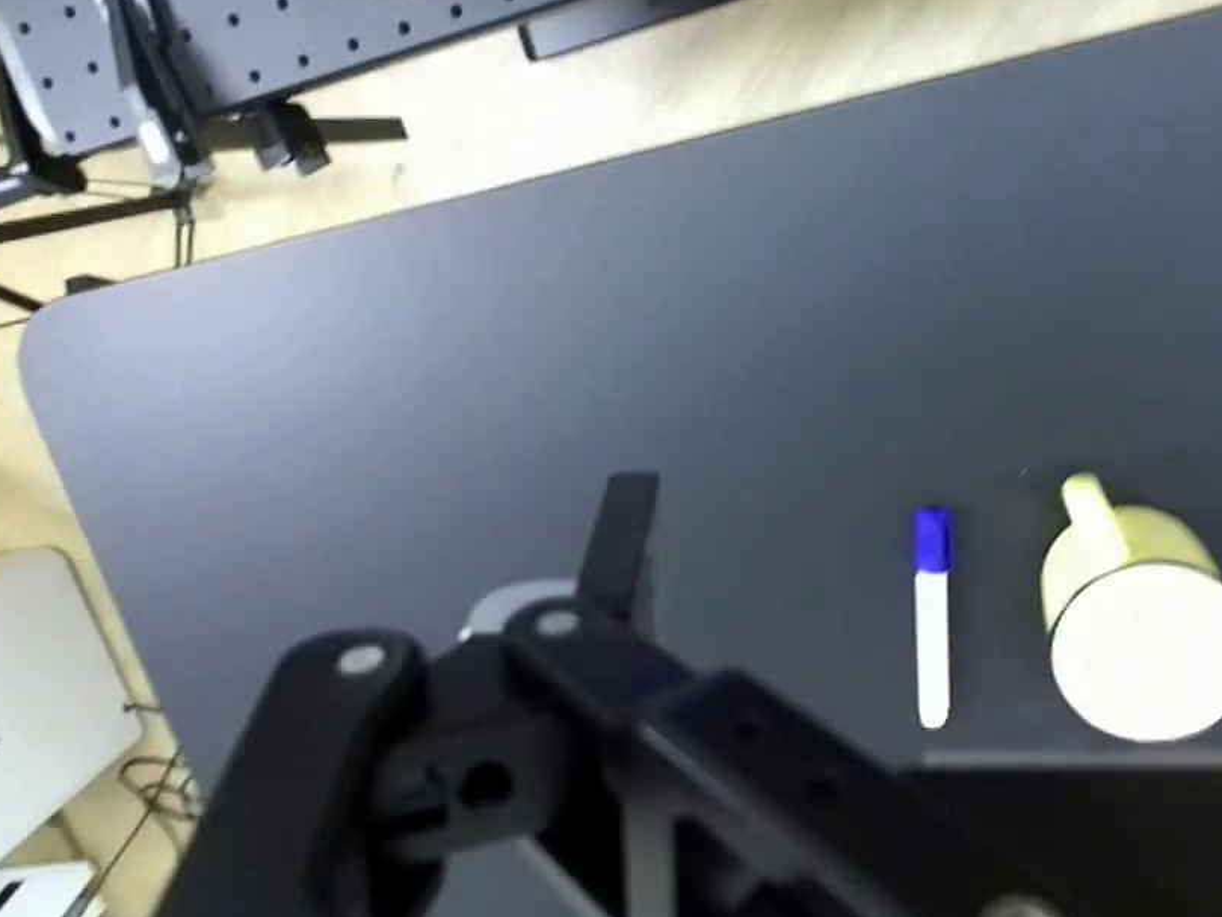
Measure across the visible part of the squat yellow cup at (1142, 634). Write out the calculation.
Actual size ≈ 11.5 cm
Opposite edges: (1067, 526), (1207, 727)
Size in pixels = √((1207 − 1067)² + (727 − 526)²) = 245 px
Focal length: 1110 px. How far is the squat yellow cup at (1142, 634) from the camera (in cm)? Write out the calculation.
Depth = focal length × actual size ÷ size in pixels = 1110 × 11.5 ÷ 245 = 52.1 cm
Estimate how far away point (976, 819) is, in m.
0.083
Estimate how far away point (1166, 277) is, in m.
0.554
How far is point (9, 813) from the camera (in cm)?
149.1
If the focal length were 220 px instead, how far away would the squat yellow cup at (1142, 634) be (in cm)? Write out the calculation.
Depth = focal length × actual size ÷ size in pixels = 220 × 11.5 ÷ 245 = 10.3 cm
